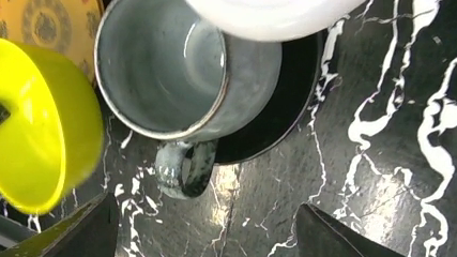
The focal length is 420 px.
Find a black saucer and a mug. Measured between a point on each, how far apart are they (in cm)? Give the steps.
Black saucer: pixel (289, 102), depth ≈ 26.0 cm
Mug: pixel (177, 58), depth ≈ 28.6 cm
Offset across the image ≈ 7.9 cm
Depth offset = 28.6 − 26.0 = 2.6 cm
Total distance = √(offset across the image² + depth offset²) = √(7.9² + 2.6²) = 8.3 cm
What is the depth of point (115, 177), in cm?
35.9
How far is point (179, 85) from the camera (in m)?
0.285
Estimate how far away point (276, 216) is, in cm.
30.4
